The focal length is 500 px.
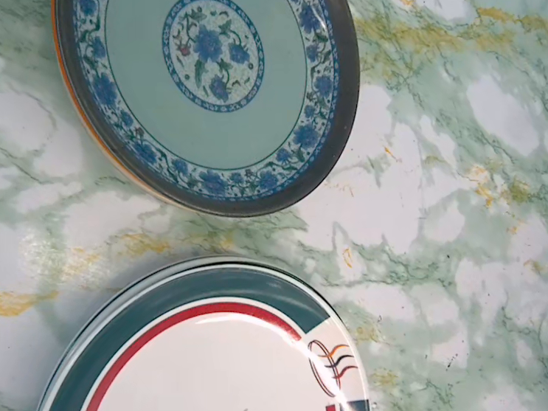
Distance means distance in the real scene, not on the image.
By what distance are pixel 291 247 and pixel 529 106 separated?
241mm

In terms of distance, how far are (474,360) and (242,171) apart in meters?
0.24

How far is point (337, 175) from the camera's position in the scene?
0.31 meters

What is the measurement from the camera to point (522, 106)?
40.4cm

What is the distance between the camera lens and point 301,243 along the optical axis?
300 millimetres

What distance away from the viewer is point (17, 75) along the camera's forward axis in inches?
8.85

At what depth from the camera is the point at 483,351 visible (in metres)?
0.37

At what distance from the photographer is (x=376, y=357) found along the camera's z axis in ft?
1.07

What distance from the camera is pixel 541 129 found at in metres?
0.42

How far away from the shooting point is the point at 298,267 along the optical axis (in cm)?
29.9

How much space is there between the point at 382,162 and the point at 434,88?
6.8cm

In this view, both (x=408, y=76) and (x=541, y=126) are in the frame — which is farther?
(x=541, y=126)

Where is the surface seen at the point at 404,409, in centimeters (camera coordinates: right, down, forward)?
(8.9, 13.1, 33.5)

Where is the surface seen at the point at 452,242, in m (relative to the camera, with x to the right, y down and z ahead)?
(0.128, 0.026, 0.362)

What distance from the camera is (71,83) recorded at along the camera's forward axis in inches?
7.63

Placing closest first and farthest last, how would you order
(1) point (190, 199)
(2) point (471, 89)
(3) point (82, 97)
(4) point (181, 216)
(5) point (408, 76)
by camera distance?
(3) point (82, 97)
(1) point (190, 199)
(4) point (181, 216)
(5) point (408, 76)
(2) point (471, 89)

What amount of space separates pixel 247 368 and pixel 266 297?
0.04m

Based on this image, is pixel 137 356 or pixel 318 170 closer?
pixel 137 356

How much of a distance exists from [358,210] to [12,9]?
216mm

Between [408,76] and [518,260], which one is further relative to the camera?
[518,260]

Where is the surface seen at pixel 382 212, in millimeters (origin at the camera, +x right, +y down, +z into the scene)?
(71, 5, 331)

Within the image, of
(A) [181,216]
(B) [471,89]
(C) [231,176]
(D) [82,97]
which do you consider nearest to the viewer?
(D) [82,97]

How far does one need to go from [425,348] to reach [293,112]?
0.19 meters
